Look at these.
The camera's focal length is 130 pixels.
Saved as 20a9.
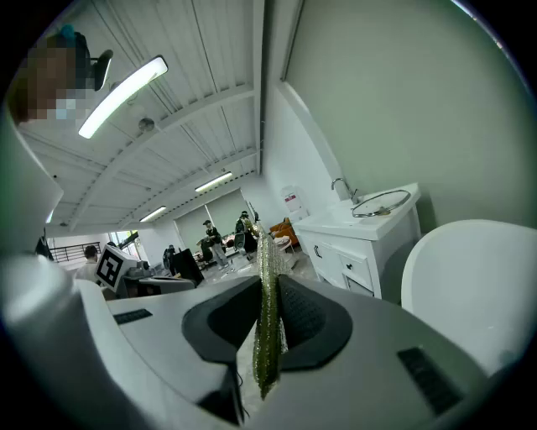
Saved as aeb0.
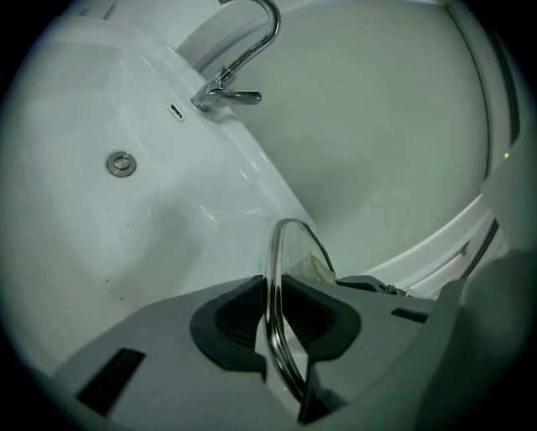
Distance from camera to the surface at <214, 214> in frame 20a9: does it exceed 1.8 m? yes
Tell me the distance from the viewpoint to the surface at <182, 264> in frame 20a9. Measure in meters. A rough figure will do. 3.0 m
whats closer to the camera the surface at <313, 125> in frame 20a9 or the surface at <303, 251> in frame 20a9 the surface at <313, 125> in frame 20a9
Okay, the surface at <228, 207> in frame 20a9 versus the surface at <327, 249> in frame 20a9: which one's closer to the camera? the surface at <327, 249> in frame 20a9
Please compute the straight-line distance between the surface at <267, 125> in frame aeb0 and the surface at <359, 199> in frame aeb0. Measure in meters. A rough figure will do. 0.5 m
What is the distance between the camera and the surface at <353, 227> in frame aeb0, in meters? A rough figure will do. 0.6 m
